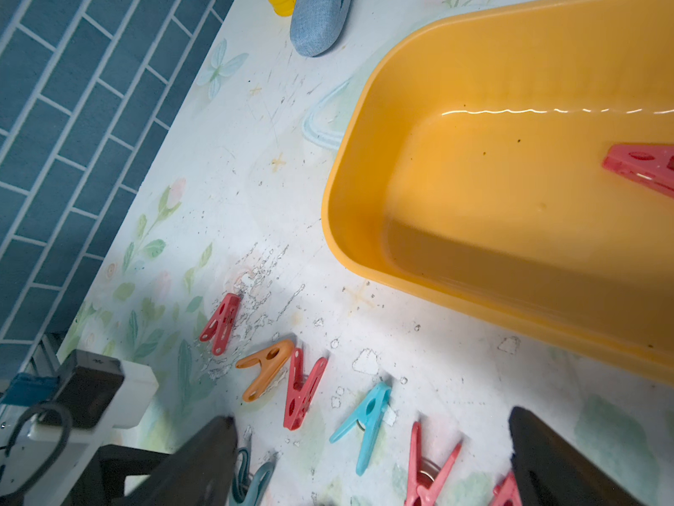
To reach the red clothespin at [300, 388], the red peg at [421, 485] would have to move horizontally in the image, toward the left.
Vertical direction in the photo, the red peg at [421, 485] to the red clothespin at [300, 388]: up.
